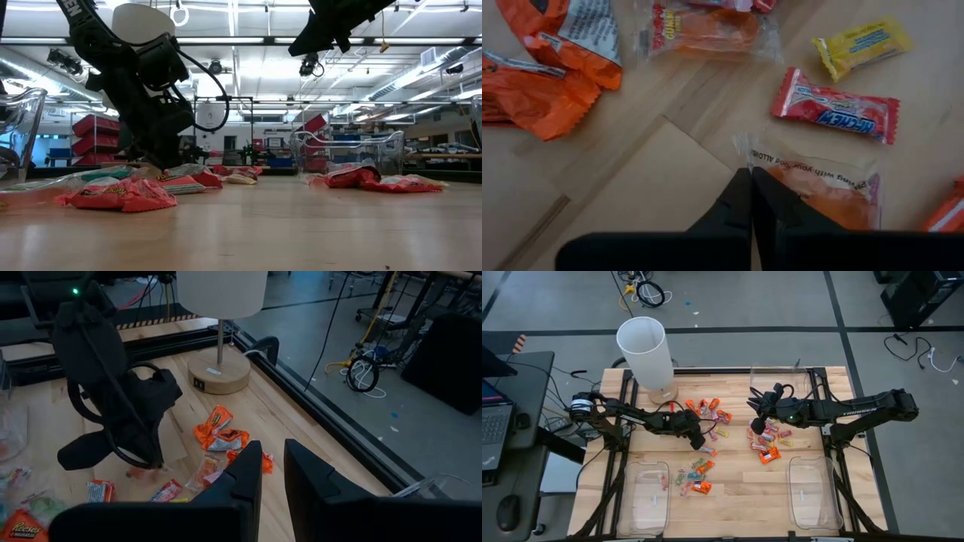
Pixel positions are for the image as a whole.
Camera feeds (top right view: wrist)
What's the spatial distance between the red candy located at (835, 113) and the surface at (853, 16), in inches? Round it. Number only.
3

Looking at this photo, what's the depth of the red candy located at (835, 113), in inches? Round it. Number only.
4

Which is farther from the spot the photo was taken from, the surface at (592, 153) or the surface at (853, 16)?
surface at (853, 16)

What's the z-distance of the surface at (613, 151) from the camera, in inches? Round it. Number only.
4

